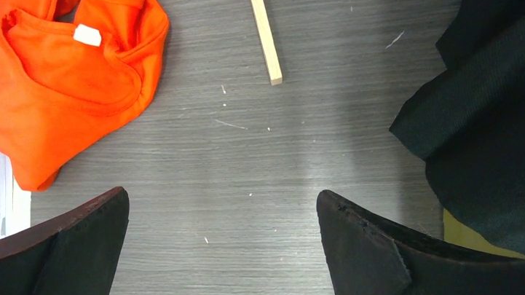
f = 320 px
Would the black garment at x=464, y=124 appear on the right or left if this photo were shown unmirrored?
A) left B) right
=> B) right
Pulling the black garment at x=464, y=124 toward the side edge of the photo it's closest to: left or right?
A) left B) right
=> B) right
